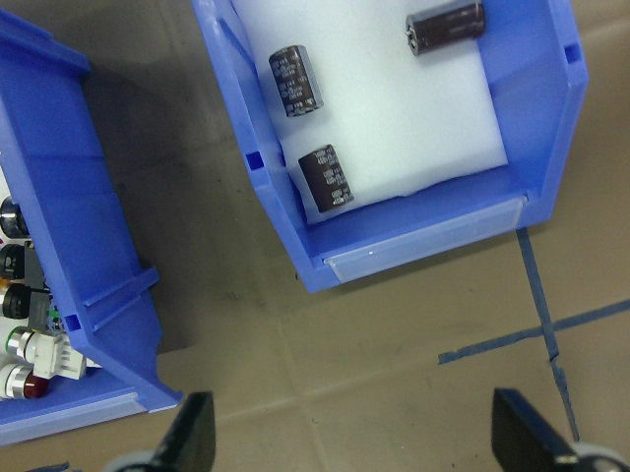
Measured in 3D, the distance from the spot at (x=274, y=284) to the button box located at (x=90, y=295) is 15.9 cm.
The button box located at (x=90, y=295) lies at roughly 30.5 cm from the camera.
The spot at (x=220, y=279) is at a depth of 41.7 cm.
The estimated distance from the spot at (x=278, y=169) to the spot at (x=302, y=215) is 5.7 cm.
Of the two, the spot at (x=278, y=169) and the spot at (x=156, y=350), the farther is the spot at (x=156, y=350).
